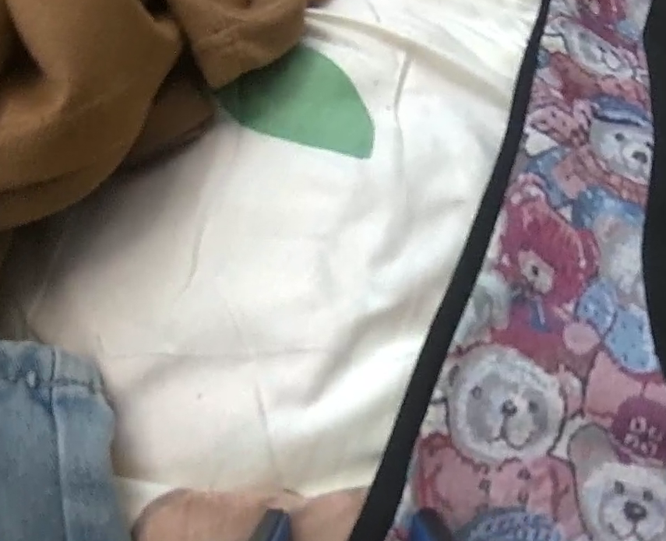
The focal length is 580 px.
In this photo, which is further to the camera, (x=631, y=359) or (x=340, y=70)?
(x=340, y=70)

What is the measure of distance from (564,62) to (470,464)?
176mm

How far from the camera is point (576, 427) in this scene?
0.162 meters

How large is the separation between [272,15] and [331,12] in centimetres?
5.1

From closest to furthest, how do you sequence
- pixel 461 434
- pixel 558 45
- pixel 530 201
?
pixel 461 434
pixel 530 201
pixel 558 45

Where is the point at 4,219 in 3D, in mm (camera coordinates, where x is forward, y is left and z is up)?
(142, 91, 18)

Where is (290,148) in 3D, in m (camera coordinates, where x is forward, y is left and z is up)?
(0.200, 0.015, 0.044)

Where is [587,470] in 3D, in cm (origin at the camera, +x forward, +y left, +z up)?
(15.5, -7.8, -5.9)

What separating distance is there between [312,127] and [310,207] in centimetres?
3.5

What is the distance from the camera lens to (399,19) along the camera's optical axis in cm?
24.1

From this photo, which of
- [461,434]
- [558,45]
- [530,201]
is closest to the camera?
[461,434]

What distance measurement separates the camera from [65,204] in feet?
0.496

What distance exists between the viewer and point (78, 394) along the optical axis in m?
0.146

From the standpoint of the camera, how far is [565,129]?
0.210 meters

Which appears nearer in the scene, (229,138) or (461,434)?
(461,434)

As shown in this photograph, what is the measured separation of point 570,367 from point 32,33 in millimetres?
187

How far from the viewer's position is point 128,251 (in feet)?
0.598

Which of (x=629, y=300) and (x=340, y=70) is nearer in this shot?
(x=629, y=300)

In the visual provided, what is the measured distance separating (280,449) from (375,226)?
0.255 ft

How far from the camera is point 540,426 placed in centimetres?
16.2

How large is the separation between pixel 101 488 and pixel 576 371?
0.147m

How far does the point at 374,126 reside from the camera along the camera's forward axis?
0.680 ft

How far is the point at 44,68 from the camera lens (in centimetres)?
13.3
